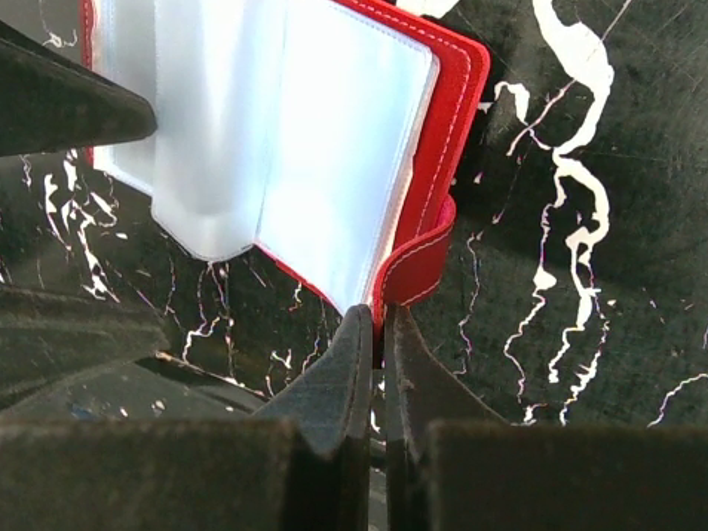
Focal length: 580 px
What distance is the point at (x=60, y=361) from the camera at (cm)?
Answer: I'd estimate 14.3cm.
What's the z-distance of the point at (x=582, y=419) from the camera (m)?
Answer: Approximately 0.203m.
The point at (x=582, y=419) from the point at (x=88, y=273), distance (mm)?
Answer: roughly 240mm
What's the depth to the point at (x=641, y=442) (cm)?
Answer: The point at (x=641, y=442) sits about 3.2cm away.
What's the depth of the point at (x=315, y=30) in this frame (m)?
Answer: That's 0.165m.
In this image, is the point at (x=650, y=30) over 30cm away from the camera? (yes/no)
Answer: No
